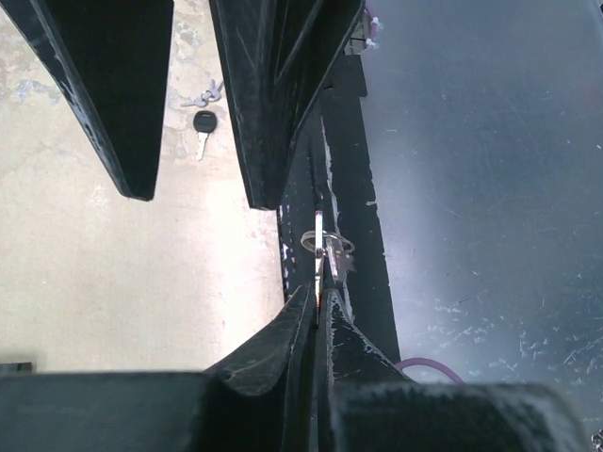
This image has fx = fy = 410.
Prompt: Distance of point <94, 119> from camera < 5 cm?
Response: no

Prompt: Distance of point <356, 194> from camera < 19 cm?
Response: no

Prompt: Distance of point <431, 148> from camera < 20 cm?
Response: no

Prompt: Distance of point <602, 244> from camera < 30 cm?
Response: no

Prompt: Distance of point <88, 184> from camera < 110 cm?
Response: yes

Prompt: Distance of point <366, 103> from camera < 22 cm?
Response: no

